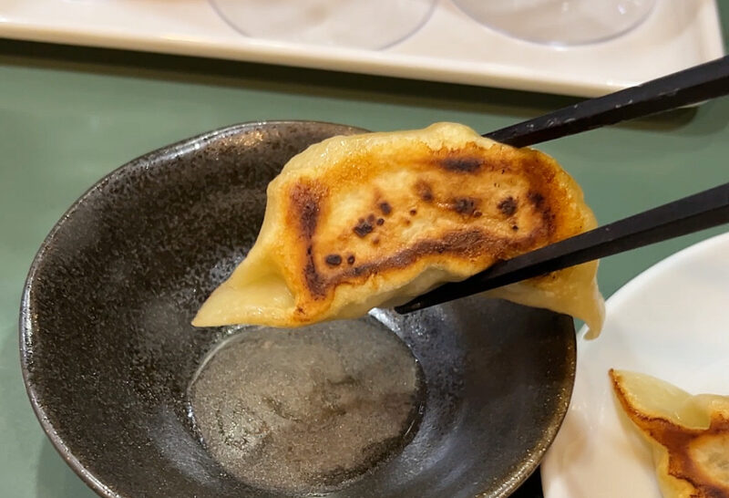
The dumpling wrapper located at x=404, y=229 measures 33 mm across.
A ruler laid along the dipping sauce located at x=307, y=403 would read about 52 mm.
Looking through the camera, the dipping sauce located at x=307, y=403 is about 257 mm away.
